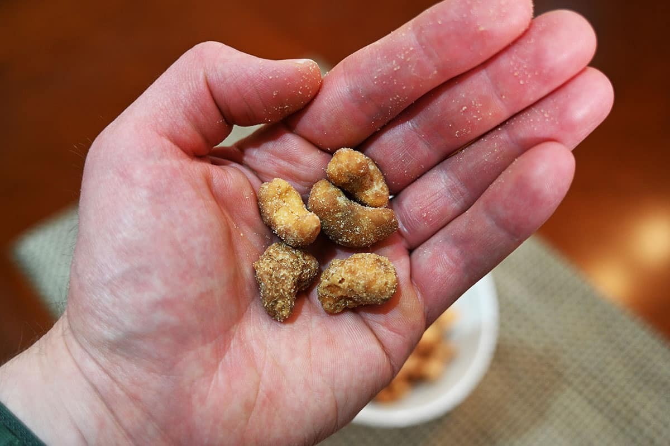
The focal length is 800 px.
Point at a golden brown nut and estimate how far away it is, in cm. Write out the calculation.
Location: (349, 217)
Endpoints: (309, 198), (388, 235)
Span in the image = sqrt((388 - 309)^2 + (235 - 198)^2) = 87 px
True span ≈ 2.4 cm
Depth = focal length * true span / span in the image = 800 * 2.4 / 87 = 22.1 cm
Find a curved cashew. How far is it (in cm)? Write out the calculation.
Location: (358, 177)
Endpoints: (333, 155), (388, 202)
Span in the image = sqrt((388 - 333)^2 + (202 - 155)^2) = 72 px
True span ≈ 2.0 cm
Depth = focal length * true span / span in the image = 800 * 2.0 / 72 = 22.2 cm
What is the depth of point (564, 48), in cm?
21.1
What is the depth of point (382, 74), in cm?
21.7
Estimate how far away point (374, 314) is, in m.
0.218
